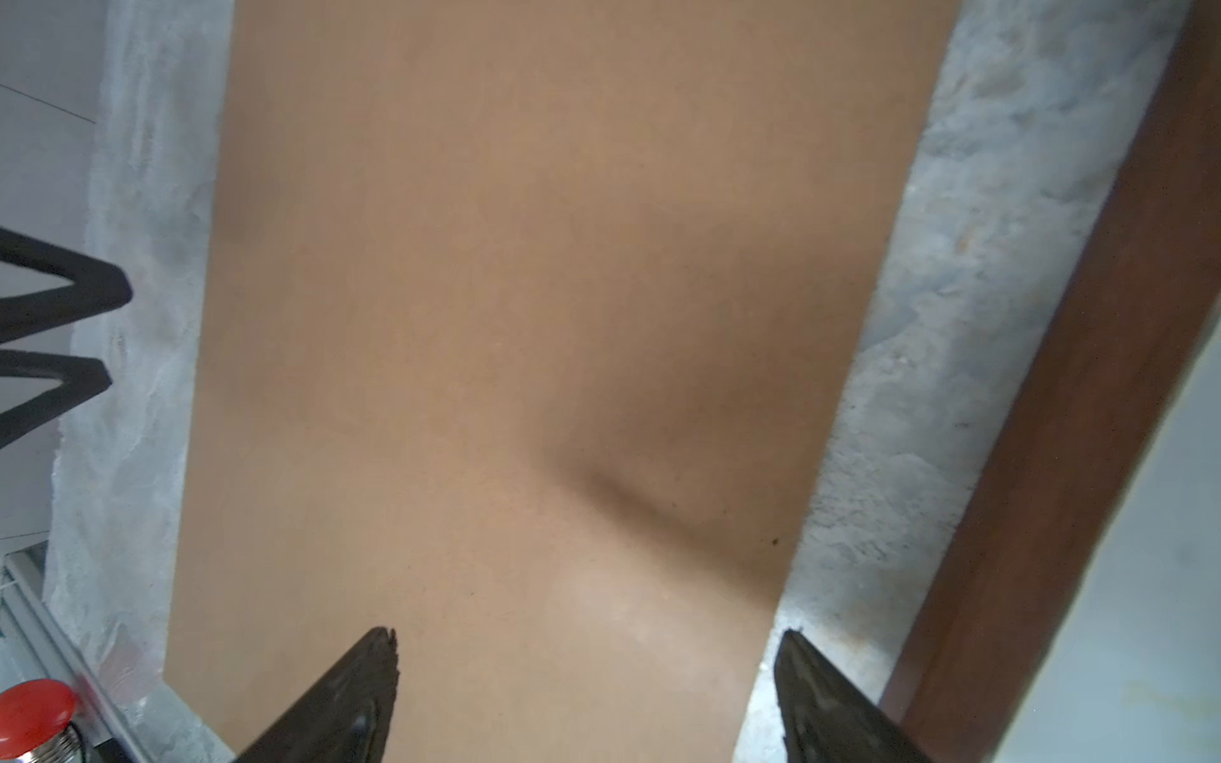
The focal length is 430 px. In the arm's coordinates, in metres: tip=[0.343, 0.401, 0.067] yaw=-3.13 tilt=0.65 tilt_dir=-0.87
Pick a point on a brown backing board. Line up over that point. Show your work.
Brown backing board: pixel (557, 213)
Where the gripper would land: (646, 584)
Gap right in the image ≈ -0.030 m
Gap up in the image ≈ 0.113 m
Image right, in the arm's axes = (cos(yaw), sin(yaw)) = (cos(-3.13), sin(-3.13)) = (-1.000, -0.012)
Image up, in the arm's axes = (-sin(yaw), cos(yaw)) = (0.012, -1.000)
Move = gap right × image right + gap up × image up = -0.030 × (-1.000, -0.012) + 0.113 × (0.012, -1.000) = (0.031, -0.113) m
Goal = tip + move = (0.343, 0.401) + (0.031, -0.113) = (0.374, 0.288) m
Distance to move = √(0.031² + (-0.113)²) = 0.117 m
Lined up before moving (within 0.02 m)? 0.117 ≥ 0.02, so no
